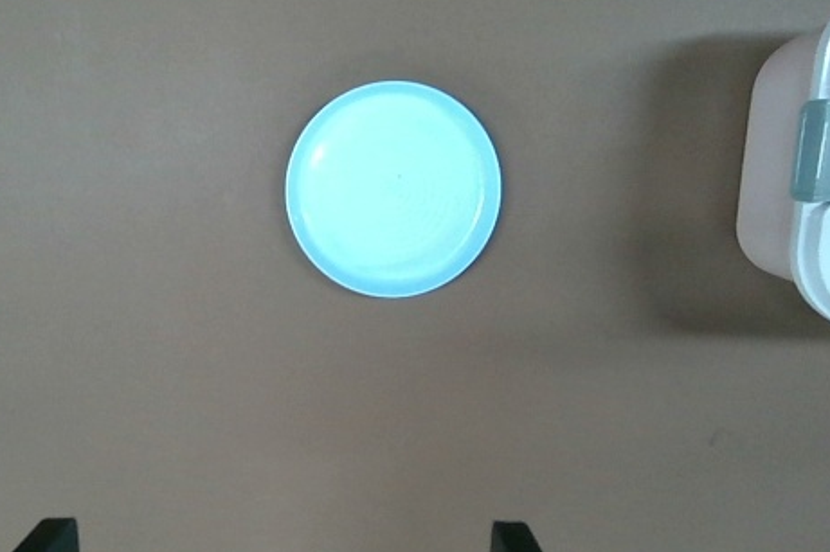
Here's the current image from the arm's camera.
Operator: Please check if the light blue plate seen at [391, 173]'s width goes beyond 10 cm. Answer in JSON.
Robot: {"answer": true}
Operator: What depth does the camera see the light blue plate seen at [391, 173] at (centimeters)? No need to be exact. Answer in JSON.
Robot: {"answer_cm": 61}
